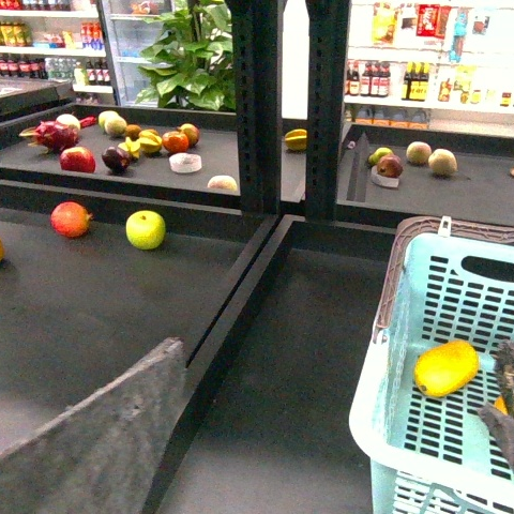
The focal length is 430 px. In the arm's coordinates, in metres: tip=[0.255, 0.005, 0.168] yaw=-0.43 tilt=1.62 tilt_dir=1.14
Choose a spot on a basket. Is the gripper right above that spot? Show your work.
Basket: pixel (368, 399)
Where the gripper would land: below the picture
Gap right in the picture ~ 0.059 m
Gap up in the picture ~ 0.186 m
Picture right, in the arm's axes = (cos(yaw), sin(yaw)) = (cos(-0.43), sin(-0.43)) = (0.909, -0.417)
Picture up, in the arm's axes = (-sin(yaw), cos(yaw)) = (0.417, 0.909)
Move = gap right * picture right + gap up * picture up = 0.059 * (0.909, -0.417) + 0.186 * (0.417, 0.909) = (0.131, 0.144) m
Target = tip + move = (0.255, 0.005) + (0.131, 0.144) = (0.386, 0.149) m
Length of the move = sqrt(0.131**2 + 0.144**2) = 0.195 m
Lined up (within 0.02 m)? 0.195 >= 0.02, so no
